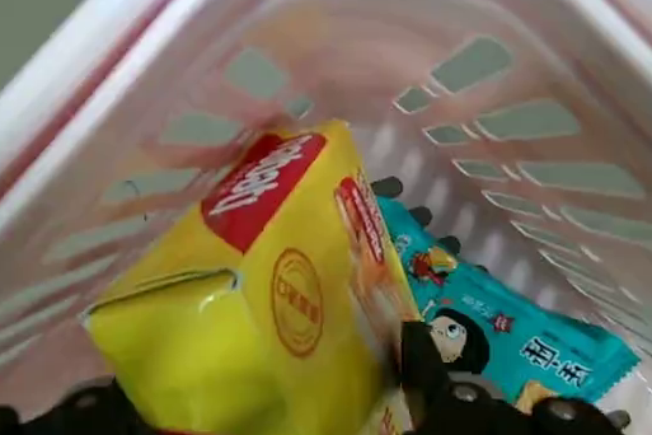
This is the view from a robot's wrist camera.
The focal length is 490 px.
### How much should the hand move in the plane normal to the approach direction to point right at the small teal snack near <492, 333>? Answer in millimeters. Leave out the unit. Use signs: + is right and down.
(+72, +12)

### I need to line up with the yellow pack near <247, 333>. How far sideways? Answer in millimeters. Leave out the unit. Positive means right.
-4

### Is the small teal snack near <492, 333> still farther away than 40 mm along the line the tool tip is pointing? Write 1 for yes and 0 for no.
0

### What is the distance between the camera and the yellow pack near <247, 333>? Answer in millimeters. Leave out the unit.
88

